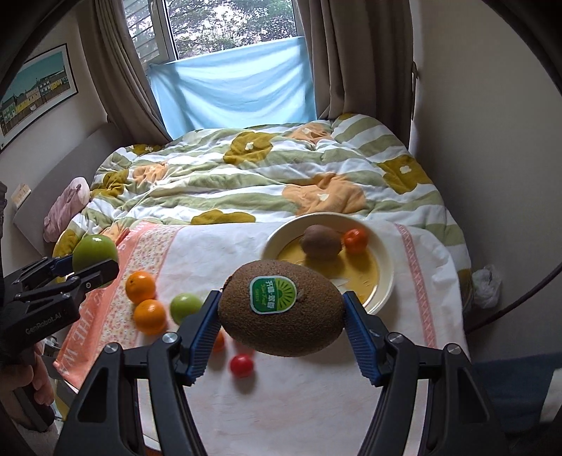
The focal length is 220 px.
The width of the small red-orange fruit at x=355, y=240 is 3.8 cm.
A string stretched from the brown kiwi at x=281, y=312 to the blue sheet at x=232, y=88 would measure 154.6 cm.
Measured point to point, the flowered quilt at x=246, y=175 and the cream bowl at x=385, y=281 are 69.1 cm apart.
The camera sees the cream bowl at x=385, y=281 at a depth of 27.4 cm.
